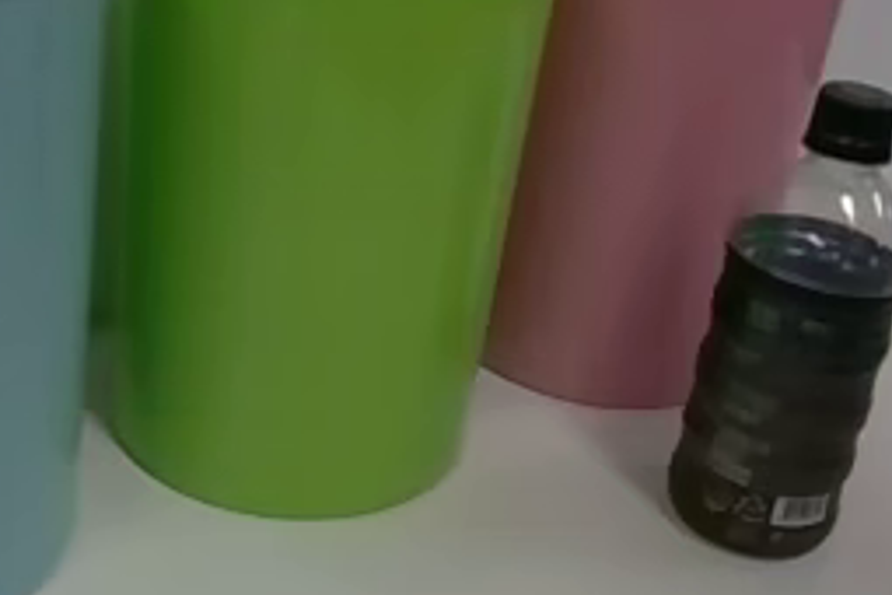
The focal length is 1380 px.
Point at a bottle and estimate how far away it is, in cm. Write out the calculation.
Location: (802, 316)
Edge pixels: (732, 549), (870, 89)
Apparent span = √((870 - 732)² + (549 - 89)²) = 480 px
Actual span ≈ 17.7 cm
Depth = focal length · actual span / apparent span = 1380 · 17.7 / 480 = 50.9 cm
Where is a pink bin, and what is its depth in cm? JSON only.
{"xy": [687, 50], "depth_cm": 53.9}
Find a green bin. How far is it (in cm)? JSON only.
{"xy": [320, 127], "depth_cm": 43.8}
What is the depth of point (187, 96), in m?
0.451
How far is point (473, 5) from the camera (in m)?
0.434
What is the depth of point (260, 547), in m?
0.477
